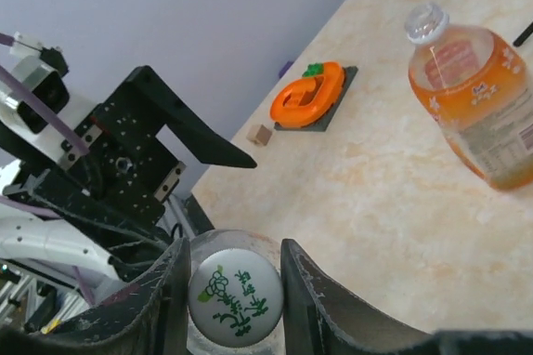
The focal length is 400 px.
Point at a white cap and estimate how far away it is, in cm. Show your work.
Location: (234, 300)
Edge pixels: (235, 248), (235, 347)
Span in pixels = 347 - 248 = 99 px
Physical span: about 3.0 cm
Distance from the camera = focal length * physical span / span in pixels = 400 * 3.0 / 99 = 12.1 cm
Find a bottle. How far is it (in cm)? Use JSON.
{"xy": [472, 84], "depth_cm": 30.6}
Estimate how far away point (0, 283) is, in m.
1.372
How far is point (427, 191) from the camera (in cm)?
45.7
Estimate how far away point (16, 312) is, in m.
1.278
